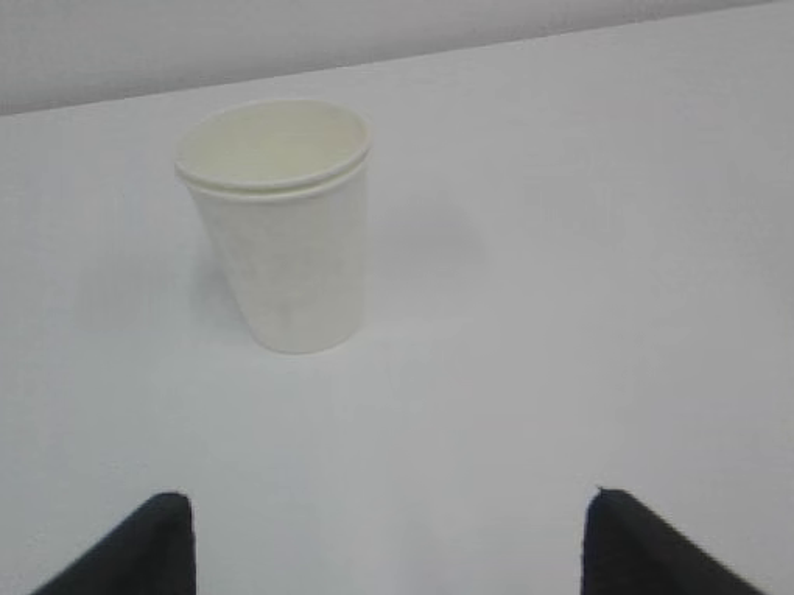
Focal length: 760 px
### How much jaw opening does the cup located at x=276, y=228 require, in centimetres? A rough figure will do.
~6 centimetres.

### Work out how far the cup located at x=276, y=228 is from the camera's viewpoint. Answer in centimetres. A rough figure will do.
~28 centimetres.

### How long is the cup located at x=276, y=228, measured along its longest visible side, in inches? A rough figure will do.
~4 inches.

